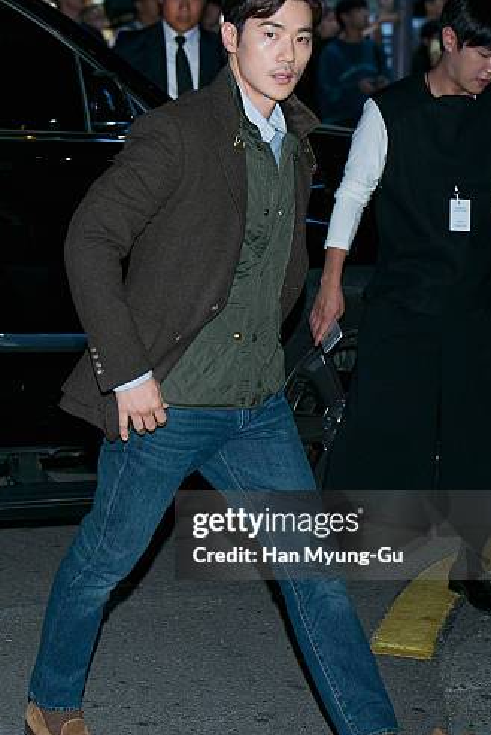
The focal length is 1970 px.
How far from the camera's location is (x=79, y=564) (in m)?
4.49

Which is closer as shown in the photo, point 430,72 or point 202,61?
point 430,72

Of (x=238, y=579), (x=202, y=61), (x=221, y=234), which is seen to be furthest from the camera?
(x=202, y=61)

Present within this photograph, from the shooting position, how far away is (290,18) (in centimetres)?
422

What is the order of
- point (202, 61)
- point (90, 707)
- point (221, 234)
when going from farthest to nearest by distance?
point (202, 61)
point (90, 707)
point (221, 234)

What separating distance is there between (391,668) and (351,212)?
1.33 metres

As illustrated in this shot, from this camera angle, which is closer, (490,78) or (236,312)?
(236,312)

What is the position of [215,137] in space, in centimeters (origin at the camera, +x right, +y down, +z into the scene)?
(-6, -50, 425)

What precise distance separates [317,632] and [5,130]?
94.1 inches

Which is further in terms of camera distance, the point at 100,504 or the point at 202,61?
the point at 202,61

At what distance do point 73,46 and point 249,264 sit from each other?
224 cm

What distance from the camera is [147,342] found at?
14.1 ft

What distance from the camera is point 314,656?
445 cm

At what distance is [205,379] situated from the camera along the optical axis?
4.36m

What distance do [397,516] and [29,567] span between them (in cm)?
123

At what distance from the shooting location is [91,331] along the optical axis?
13.6 ft

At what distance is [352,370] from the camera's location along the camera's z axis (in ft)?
21.0

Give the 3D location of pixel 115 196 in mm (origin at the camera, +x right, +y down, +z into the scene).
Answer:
(-273, -361, 4151)

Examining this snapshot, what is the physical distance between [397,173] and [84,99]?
3.82ft

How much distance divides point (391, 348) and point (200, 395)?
1.65 meters

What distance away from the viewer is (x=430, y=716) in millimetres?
5142

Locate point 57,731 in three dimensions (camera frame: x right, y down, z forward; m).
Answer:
(-0.44, 0.86, 4.63)

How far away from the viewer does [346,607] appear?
4461mm
